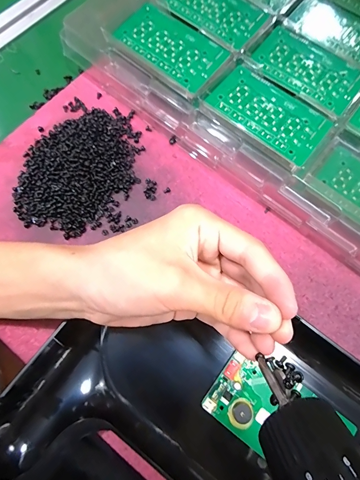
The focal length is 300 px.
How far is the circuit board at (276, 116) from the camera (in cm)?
27.6
